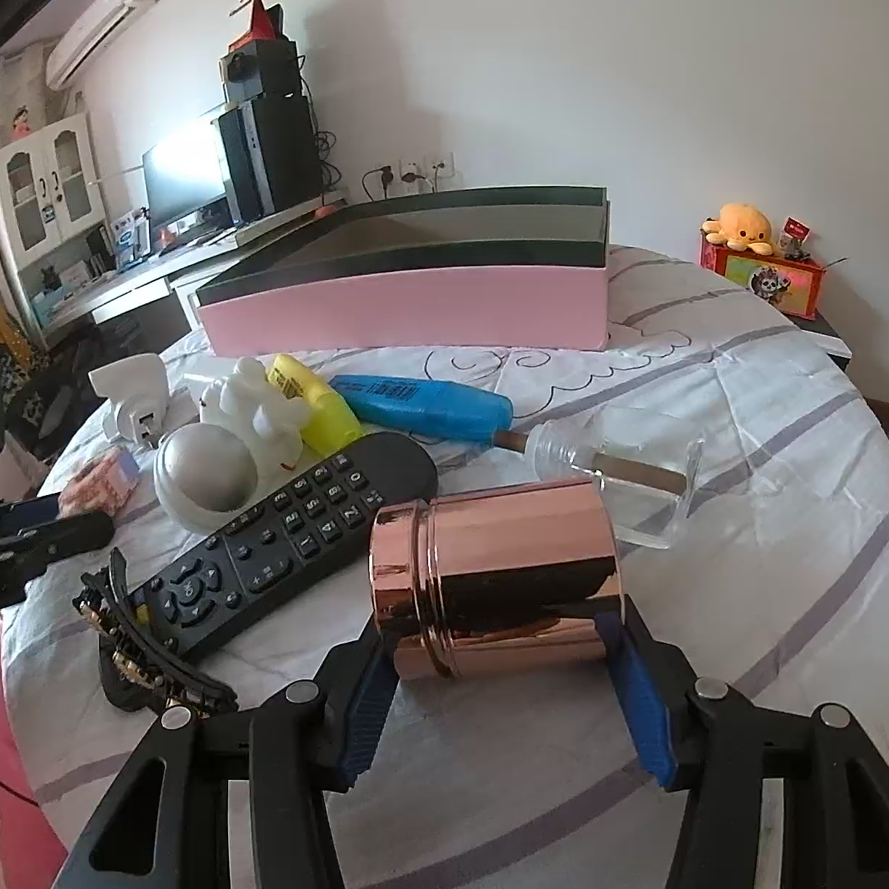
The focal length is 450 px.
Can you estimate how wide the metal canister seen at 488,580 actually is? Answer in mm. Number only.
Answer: 50
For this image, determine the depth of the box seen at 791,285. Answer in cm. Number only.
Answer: 88.1
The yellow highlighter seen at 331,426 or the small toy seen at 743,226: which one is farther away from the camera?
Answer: small toy
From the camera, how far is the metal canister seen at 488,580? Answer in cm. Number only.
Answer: 8.7
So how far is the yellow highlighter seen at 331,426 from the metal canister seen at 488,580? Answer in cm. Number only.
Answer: 11.3
